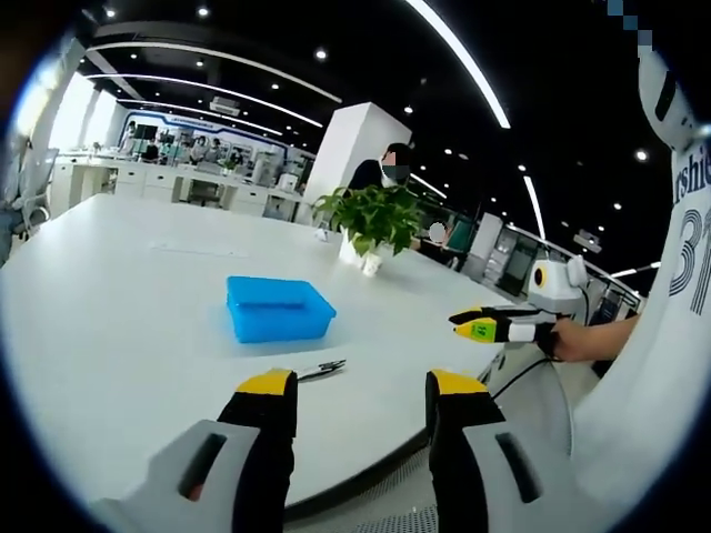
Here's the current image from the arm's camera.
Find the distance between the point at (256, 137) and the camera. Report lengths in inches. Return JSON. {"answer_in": 190.4}
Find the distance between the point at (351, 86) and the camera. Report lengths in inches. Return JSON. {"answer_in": 111.1}
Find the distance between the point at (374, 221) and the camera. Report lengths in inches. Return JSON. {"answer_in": 31.1}
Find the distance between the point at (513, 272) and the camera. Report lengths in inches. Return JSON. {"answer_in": 176.1}
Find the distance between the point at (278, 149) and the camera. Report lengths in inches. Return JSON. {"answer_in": 205.8}
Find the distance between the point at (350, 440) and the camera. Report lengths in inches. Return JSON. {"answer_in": 8.4}
